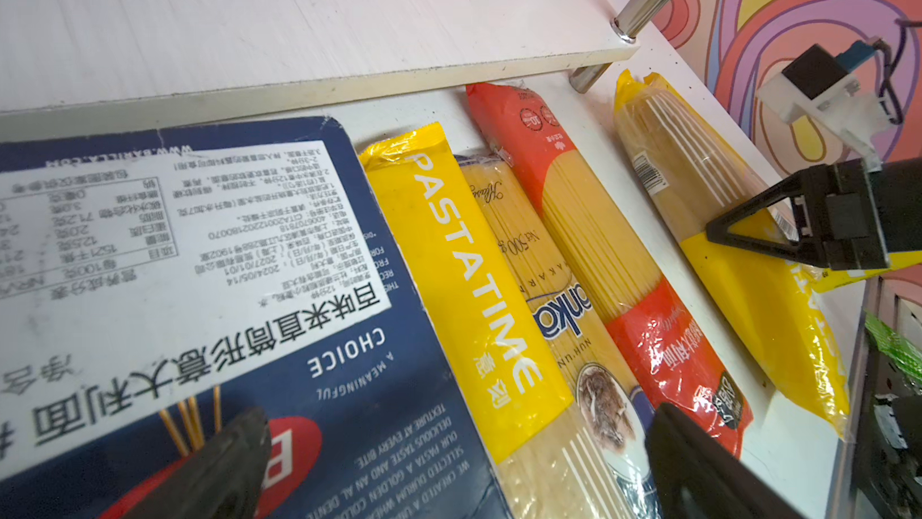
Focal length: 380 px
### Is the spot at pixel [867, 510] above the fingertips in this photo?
no

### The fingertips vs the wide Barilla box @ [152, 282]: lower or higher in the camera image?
lower

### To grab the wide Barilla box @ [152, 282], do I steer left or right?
left

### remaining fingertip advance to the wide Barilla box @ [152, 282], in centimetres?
1.9 centimetres

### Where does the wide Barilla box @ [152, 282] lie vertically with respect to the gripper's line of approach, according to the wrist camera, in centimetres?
2.8 centimetres up

